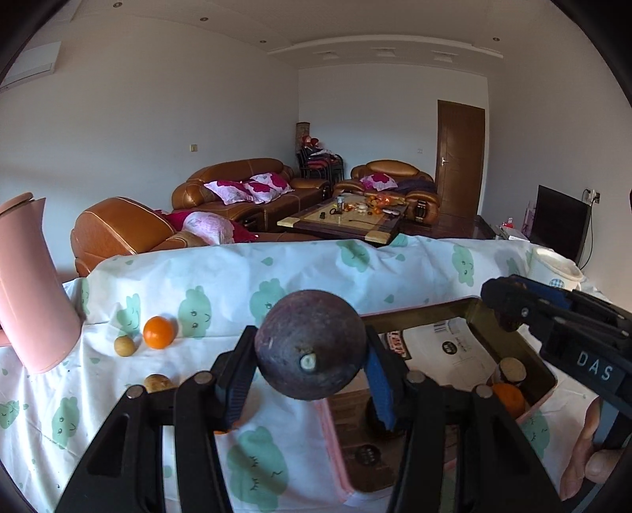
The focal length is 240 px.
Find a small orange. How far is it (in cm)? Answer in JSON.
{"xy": [158, 334], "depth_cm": 21.9}
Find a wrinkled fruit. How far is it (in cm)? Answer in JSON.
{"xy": [310, 342], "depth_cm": 8.7}
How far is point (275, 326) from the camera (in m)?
0.093
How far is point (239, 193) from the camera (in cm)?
222.8
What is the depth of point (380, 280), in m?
0.286
